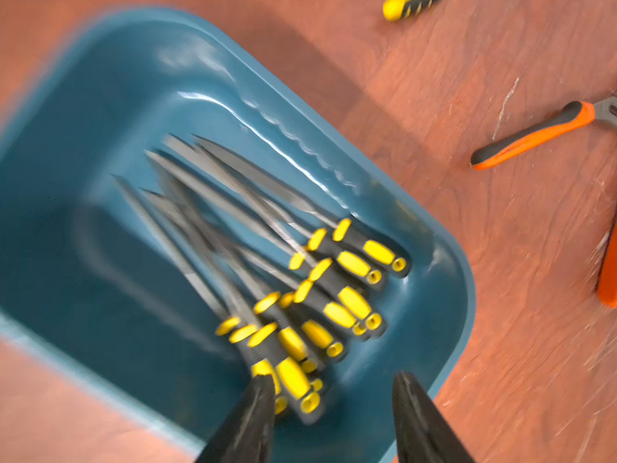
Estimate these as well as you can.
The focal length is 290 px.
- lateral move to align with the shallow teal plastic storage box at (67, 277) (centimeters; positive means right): -16
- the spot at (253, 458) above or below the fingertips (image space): below
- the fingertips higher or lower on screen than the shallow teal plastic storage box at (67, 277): lower
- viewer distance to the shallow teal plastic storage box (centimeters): 17
